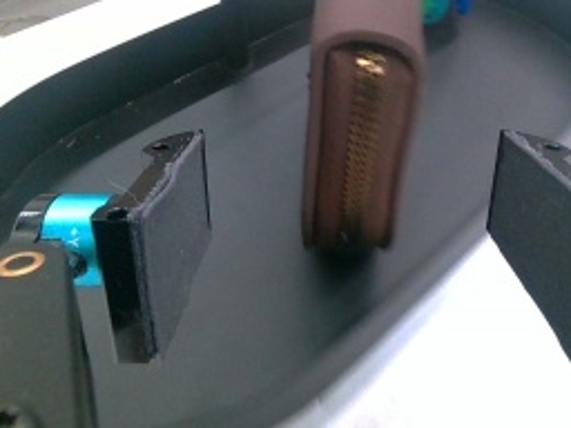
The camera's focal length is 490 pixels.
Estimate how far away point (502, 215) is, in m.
0.105
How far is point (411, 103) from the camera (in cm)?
11.9
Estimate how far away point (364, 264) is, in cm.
16.8
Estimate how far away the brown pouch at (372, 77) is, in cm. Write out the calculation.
Physical size ≈ 2.6 cm
Opposite edges: (311, 75), (420, 80)
Apparent size = √((420 - 311)² + (80 - 75)²) = 109 px
Distance from the camera = focal length × physical size / apparent size = 490 × 2.6 / 109 = 11.7 cm
